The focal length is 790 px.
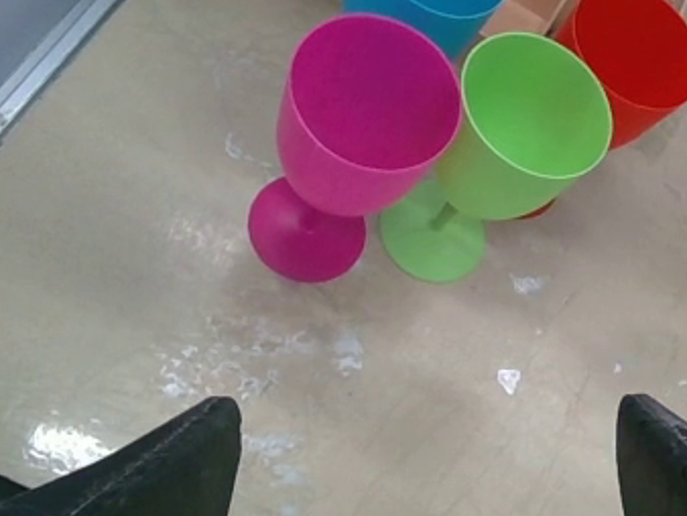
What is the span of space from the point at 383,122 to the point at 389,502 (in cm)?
22.0

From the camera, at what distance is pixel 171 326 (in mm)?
477

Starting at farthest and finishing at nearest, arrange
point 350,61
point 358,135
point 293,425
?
point 293,425 > point 358,135 > point 350,61

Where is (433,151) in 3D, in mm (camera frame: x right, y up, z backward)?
(43, 50, -374)

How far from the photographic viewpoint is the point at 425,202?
0.54m

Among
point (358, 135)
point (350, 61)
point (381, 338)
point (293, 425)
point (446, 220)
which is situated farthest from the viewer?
point (446, 220)

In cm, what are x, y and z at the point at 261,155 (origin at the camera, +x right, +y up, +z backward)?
(-5.1, 6.6, -52.8)

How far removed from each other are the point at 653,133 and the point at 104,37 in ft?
1.34

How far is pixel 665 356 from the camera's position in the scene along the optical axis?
1.779ft

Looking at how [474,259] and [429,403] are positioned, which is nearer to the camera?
[429,403]

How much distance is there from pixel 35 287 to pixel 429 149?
0.24 meters

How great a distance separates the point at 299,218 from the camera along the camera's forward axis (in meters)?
0.51

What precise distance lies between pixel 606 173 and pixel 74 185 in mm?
370

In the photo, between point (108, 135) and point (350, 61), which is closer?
point (350, 61)

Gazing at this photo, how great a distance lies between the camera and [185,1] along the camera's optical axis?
0.56m

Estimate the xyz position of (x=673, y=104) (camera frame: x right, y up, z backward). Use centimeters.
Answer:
(18.7, 8.8, -42.9)

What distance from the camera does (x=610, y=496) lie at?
1.625 ft

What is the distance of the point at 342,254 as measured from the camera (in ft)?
1.68

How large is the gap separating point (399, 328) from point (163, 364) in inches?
5.61

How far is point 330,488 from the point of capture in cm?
46.2

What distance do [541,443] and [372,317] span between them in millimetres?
137

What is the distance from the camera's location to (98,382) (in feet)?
1.50

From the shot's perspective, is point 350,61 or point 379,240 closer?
point 350,61
